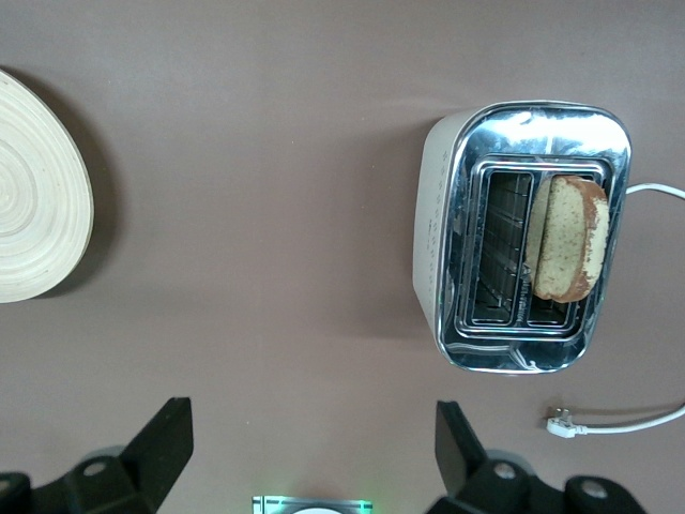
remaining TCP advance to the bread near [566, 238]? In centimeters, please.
17.3 cm
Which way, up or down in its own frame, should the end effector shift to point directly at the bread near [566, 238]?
up
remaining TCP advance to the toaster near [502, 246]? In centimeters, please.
25.2 cm
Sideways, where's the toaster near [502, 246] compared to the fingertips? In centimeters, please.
right by 17.0 cm
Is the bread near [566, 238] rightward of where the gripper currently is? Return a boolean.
true
